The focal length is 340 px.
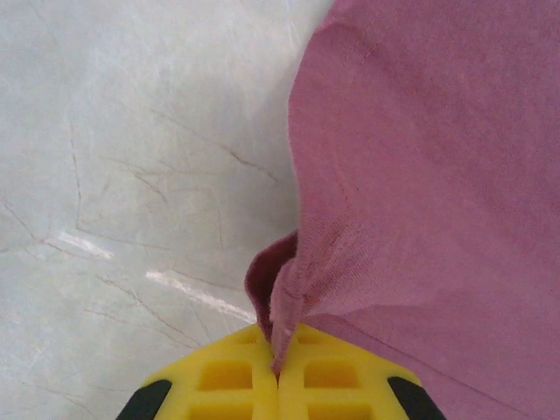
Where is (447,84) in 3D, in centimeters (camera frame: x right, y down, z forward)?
(7.1, -5.2, 14.0)

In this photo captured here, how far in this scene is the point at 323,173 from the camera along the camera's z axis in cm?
13.7

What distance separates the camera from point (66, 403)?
0.15 meters

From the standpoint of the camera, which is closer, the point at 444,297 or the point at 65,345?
the point at 65,345

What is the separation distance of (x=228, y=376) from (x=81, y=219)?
9.0 centimetres

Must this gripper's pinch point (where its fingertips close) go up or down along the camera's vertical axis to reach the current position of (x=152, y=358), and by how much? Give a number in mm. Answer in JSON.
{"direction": "down", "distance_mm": 29}

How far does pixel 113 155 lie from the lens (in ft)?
0.41

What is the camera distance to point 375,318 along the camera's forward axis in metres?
0.16

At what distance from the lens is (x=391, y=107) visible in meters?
0.14

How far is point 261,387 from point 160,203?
8.9 centimetres

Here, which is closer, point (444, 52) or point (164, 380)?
point (164, 380)

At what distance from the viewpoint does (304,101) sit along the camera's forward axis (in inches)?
5.18

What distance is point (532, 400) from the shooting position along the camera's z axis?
19.2 cm

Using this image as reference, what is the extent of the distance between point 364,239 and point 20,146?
0.430 ft

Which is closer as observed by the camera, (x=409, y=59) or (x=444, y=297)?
(x=409, y=59)

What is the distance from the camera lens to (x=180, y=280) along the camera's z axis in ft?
0.47

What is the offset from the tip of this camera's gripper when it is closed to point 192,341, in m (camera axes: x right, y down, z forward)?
(-0.037, 0.022, 0.058)

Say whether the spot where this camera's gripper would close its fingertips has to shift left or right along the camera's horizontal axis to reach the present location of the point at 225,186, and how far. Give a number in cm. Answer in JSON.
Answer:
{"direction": "left", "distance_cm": 2.0}

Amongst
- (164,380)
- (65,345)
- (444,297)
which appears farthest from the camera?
(444,297)

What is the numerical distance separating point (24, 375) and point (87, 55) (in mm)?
129

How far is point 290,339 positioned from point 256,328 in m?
0.01

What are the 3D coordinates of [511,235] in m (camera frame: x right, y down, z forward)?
(0.114, 0.012, 0.164)

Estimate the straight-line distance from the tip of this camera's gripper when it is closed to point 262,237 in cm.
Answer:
5.7

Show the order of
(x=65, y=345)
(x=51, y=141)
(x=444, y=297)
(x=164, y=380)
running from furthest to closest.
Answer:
(x=444, y=297) → (x=65, y=345) → (x=51, y=141) → (x=164, y=380)

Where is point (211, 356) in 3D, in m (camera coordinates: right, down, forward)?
(-0.013, 0.030, 0.071)

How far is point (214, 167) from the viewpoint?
0.434ft

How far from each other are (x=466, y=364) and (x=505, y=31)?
158mm
